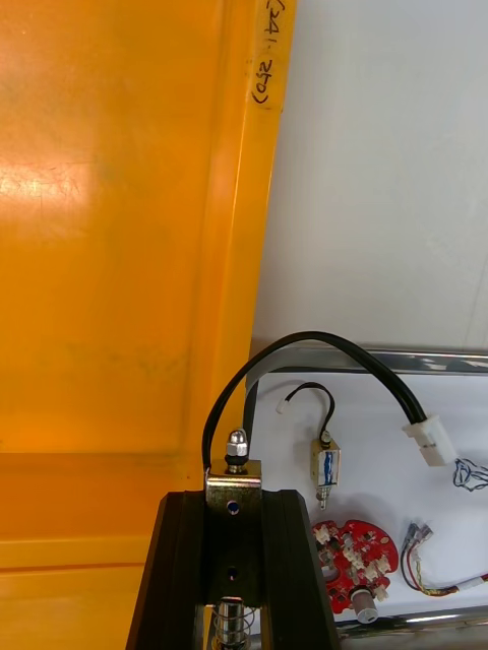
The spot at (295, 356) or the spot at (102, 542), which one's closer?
spot at (102, 542)

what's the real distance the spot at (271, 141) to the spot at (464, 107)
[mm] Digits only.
165

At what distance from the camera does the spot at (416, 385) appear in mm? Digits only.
282

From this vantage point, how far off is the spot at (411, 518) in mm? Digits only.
307

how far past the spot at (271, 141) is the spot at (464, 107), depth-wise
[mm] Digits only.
84

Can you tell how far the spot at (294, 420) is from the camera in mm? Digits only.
267

